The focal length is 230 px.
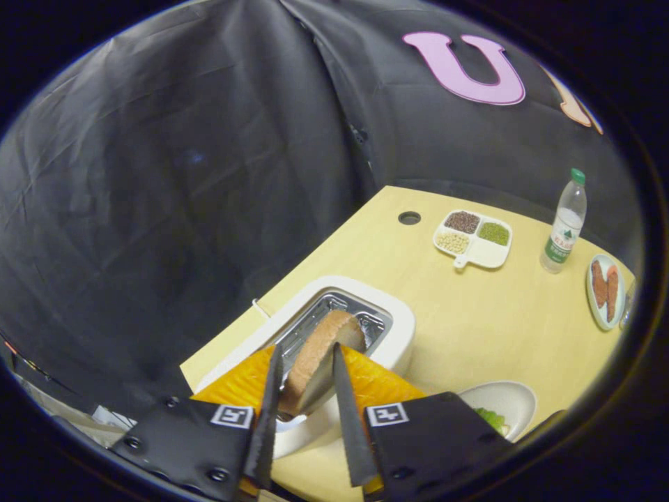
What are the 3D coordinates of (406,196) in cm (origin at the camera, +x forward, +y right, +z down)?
(59.9, 20.2, -17.2)

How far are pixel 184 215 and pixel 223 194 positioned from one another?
12.5cm

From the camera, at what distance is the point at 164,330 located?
0.535m

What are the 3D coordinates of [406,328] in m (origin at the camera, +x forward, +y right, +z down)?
(0.146, 0.051, 0.061)

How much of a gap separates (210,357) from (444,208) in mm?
648

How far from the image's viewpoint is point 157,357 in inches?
20.97

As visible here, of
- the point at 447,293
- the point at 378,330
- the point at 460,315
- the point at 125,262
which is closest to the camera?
the point at 378,330

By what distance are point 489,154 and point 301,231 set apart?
0.648 metres

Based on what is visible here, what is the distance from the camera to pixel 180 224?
49.2 cm

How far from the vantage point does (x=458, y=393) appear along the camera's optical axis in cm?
20.3

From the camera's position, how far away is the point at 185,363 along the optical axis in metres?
0.343

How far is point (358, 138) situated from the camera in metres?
0.667

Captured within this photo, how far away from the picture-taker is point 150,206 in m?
0.423

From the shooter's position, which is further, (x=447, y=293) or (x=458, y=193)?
(x=458, y=193)

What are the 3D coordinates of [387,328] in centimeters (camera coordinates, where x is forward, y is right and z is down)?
(15.5, 4.0, 6.4)

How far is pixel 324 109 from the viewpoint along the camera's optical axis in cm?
56.2

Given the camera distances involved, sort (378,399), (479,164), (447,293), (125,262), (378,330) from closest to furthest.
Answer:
(378,399) < (378,330) < (447,293) < (125,262) < (479,164)

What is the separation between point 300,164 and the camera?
25.34 inches

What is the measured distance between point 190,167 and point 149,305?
46.2 cm

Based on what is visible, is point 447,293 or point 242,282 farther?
point 242,282

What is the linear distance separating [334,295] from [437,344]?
0.193 m

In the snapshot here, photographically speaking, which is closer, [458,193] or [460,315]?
[460,315]

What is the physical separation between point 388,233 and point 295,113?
476 millimetres
